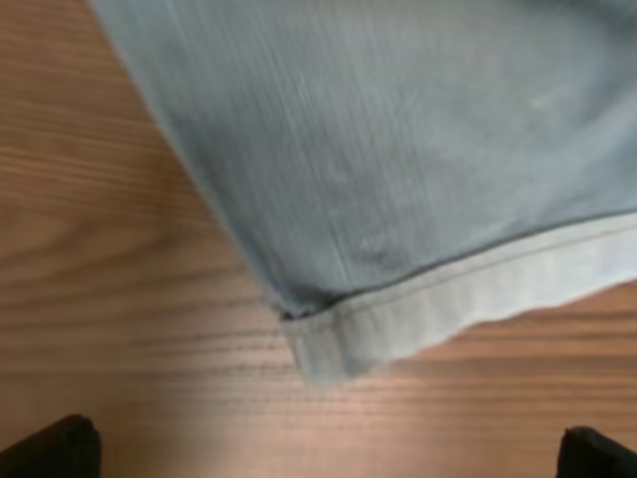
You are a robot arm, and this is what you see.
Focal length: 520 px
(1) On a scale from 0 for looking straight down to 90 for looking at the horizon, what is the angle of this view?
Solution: approximately 20°
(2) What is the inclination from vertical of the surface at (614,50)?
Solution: approximately 90°
